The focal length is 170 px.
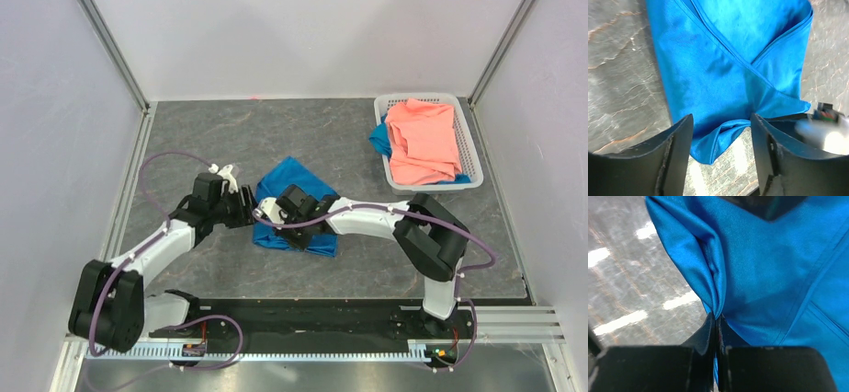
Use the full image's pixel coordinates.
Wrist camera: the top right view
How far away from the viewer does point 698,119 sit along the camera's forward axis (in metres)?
0.212

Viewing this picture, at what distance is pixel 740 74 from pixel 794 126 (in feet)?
0.339

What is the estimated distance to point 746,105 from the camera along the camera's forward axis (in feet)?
0.818

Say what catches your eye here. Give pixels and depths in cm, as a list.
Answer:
- napkin (725,57): 21.5 cm

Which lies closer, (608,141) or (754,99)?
(608,141)

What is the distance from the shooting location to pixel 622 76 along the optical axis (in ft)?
0.526

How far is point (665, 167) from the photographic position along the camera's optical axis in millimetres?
80

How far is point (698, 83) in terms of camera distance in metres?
0.203

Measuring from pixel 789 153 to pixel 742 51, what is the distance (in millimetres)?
185

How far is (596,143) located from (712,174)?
0.152 metres

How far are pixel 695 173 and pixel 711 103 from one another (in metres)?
0.096

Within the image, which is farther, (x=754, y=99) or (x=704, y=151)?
(x=754, y=99)

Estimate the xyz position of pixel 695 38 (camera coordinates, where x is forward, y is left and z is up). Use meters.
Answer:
(0.189, 0.026, 0.066)

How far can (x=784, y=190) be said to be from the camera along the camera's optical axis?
2.75 inches

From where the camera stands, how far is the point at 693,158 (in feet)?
0.719

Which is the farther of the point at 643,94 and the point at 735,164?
the point at 735,164

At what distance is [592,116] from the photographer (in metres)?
0.154

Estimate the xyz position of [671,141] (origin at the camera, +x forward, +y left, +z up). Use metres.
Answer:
(0.090, 0.024, -0.023)
